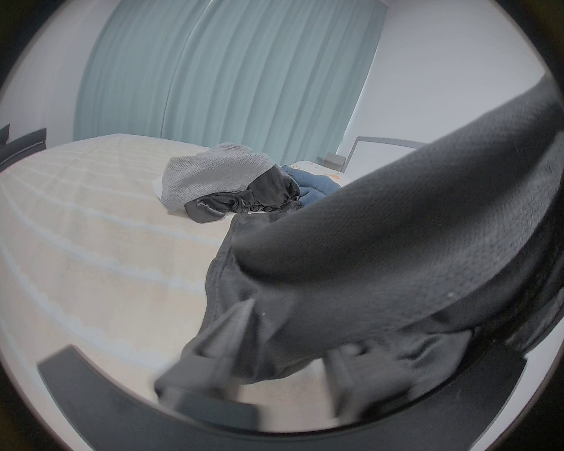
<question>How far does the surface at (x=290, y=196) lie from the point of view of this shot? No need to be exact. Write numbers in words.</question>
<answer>thirty-five centimetres</answer>
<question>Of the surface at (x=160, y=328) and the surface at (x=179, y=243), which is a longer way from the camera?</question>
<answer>the surface at (x=179, y=243)</answer>
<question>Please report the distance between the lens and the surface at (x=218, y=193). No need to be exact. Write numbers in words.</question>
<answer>twenty-four centimetres</answer>
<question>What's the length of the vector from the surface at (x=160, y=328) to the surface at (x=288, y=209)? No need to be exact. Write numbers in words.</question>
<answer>thirty-one centimetres</answer>
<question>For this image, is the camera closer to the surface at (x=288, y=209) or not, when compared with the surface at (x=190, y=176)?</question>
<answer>no</answer>
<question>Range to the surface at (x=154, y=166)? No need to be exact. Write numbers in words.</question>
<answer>thirty-five centimetres</answer>
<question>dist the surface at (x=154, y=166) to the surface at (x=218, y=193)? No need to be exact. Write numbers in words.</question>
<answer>thirty-one centimetres</answer>
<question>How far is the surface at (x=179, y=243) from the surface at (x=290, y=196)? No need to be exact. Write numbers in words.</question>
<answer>twenty-five centimetres</answer>
